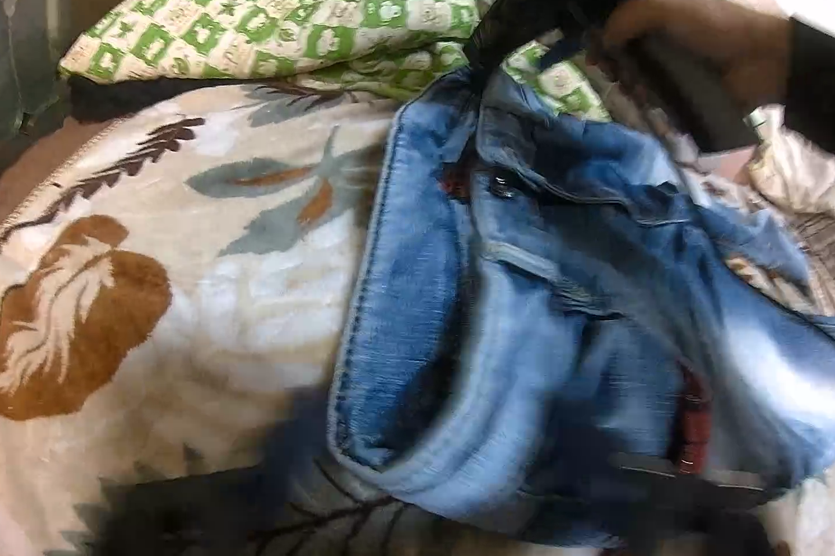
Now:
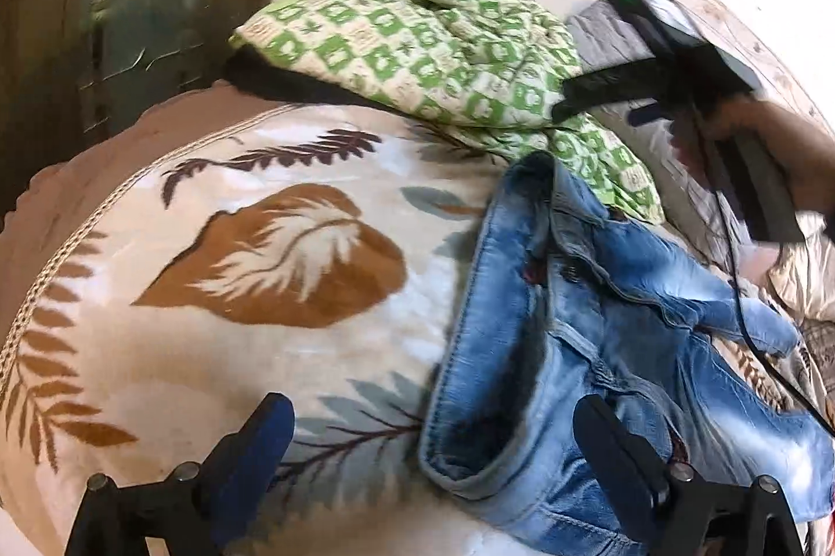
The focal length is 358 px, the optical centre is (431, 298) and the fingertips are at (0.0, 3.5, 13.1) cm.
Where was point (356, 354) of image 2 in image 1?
[101, 445]
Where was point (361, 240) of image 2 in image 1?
[115, 277]
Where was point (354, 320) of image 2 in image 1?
[98, 394]
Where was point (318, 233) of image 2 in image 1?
[71, 286]
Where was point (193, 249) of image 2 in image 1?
out of view
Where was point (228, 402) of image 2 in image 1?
[23, 514]
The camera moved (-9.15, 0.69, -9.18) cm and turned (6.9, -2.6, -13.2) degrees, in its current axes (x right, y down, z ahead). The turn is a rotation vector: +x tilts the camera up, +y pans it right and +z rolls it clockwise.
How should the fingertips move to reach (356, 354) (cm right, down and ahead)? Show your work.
Same point in image 1: (101, 445)
Lens distortion: too large to triangulate
Estimated depth ≈ 17.3 cm
Right of the camera = (x − centre x) × depth ÷ focal length = (356 − 431) × 17.3 ÷ 358 = -3.6 cm
Down from the camera = (y − centre y) × depth ÷ focal length = (354 − 298) × 17.3 ÷ 358 = 2.7 cm
From the fingertips = (right, down, depth) − fingertips = (-3.6, 2.7, 17.3) − (0.0, 3.5, 13.1) = (-3.6, -0.8, 4.2) cm
Would closing now pinch that exact spot? no
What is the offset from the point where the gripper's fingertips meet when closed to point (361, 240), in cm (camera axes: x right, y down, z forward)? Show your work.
Same point in image 1: (115, 277)
Lens distortion: too large to triangulate
Estimated depth ≈ 21.3 cm
Right of the camera = (x − centre x) × depth ÷ focal length = (361 − 431) × 21.3 ÷ 358 = -4.2 cm
Down from the camera = (y − centre y) × depth ÷ focal length = (240 − 298) × 21.3 ÷ 358 = -3.5 cm
From the fingertips = (right, down, depth) − fingertips = (-4.2, -3.5, 21.3) − (0.0, 3.5, 13.1) = (-4.2, -7.0, 8.2) cm
Would closing now pinch that exact spot? no
